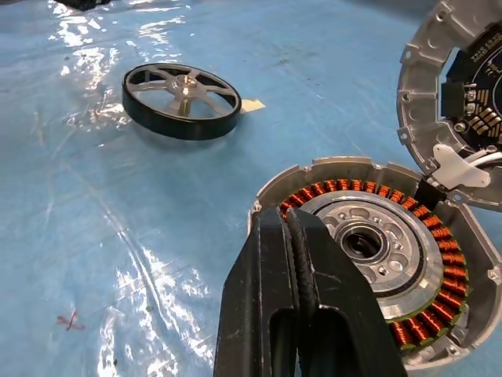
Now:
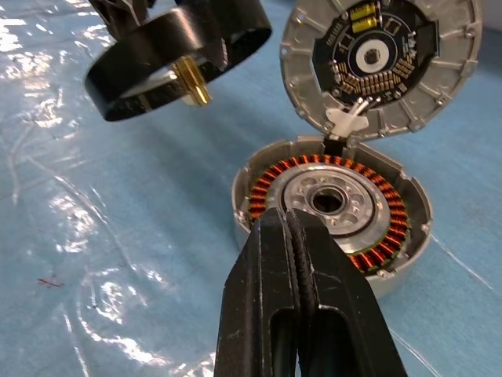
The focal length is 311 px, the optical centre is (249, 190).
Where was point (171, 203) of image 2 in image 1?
[211, 235]
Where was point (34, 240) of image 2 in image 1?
[61, 267]
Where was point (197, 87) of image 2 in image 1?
moved
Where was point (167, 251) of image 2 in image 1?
[203, 297]
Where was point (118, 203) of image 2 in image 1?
[152, 228]
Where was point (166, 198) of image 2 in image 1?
[206, 227]
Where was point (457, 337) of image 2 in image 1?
out of view
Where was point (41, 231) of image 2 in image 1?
[68, 256]
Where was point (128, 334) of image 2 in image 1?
out of view
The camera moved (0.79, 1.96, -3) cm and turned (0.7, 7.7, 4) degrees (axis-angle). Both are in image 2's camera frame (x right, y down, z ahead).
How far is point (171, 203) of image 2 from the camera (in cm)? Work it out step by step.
In image 1: (211, 235)
Lens distortion: small
Corrected for the turn = (211, 235) rotated by (-0.7, -7.7, -4) degrees = (171, 244)
Disparity in y = 244 - 203 = 41 px
Pixels from centre = 244 - 190 = 54 px
Depth = (focal length * move down - pixels from centre * move ahead) / disparity = (311 * 1.96 - 54 * (-3)) / 41 = (609.56 - (-162)) / 41 = 771.56 / 41 = 18.8 cm
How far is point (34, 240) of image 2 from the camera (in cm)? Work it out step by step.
In image 1: (61, 267)
Lens distortion: small
Corrected for the turn = (61, 267) rotated by (-0.7, -7.7, -4) degrees = (5, 295)
Disparity in y = 295 - 240 = 55 px
Pixels from centre = 295 - 190 = 105 px
Depth = (focal length * move down - pixels from centre * move ahead) / disparity = (311 * 1.96 - 105 * (-3)) / 55 = (609.56 - (-315)) / 55 = 924.56 / 55 = 16.8 cm
